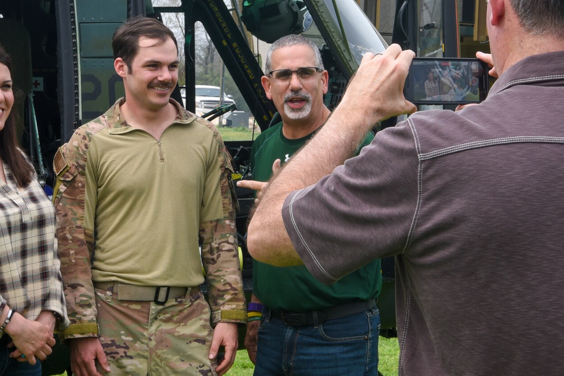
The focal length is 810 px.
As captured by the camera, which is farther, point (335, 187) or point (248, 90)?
point (248, 90)

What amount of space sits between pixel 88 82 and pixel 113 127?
761mm

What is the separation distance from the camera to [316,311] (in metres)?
2.78

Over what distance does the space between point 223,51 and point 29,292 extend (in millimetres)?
2860

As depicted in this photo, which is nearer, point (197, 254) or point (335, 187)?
point (335, 187)

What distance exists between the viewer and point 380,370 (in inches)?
219

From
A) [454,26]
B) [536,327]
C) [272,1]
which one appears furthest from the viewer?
[272,1]

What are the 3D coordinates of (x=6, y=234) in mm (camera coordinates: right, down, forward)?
(-856, 143, 2516)

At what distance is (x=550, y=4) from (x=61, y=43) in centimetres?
260

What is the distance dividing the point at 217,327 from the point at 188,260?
10.3 inches

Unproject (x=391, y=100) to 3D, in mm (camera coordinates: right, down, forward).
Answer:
(219, -176, 1609)

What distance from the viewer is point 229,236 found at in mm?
2942

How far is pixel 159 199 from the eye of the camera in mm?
2748

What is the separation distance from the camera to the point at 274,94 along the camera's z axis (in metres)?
3.00

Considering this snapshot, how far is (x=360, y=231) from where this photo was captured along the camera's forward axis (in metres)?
1.36

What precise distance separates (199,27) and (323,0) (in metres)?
1.40

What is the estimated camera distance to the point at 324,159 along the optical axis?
1.55 meters

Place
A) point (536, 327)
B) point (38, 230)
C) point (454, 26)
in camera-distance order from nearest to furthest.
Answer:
point (536, 327) → point (38, 230) → point (454, 26)

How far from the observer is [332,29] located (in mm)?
3935

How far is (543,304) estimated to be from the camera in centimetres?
124

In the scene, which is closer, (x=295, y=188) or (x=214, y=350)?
(x=295, y=188)

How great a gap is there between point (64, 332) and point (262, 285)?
2.25 feet

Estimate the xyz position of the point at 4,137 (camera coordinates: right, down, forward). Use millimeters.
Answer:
(-939, -171, 2725)
